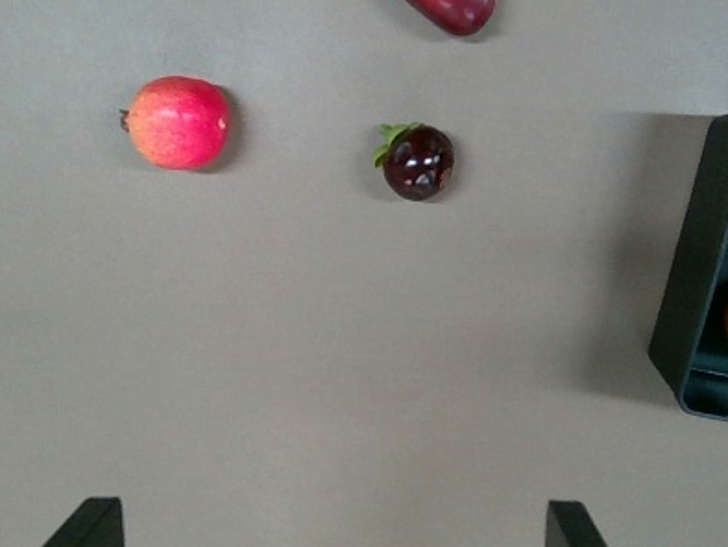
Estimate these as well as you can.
Give the depth of the point at <176, 84> relative to the camera. Answer in centimeters. Answer: Roughly 57 centimetres from the viewpoint.
Tell me how far into the scene the point at <13, 361> sits, measured from the camera. Answer in centimeters. Answer: 68 centimetres from the camera.
The point at <261, 350> is how far from the camera? Answer in centimeters. Answer: Approximately 66 centimetres.
For this image, determine the depth of the point at <366, 230>. Answer in centimeters. Answer: Depth: 63 centimetres.
If I drew a straight line from the point at <13, 361> to the point at <244, 411>, how long would it be? Answer in centimeters. Answer: About 22 centimetres apart.
Give the depth of the point at <117, 50> relative to the camera. Answer in centimeters. Answer: 61 centimetres.
I need the actual distance from the point at <117, 50> to the point at <534, 376>, not the on-screen one. Answer in centimeters. Answer: Best guess: 47 centimetres.
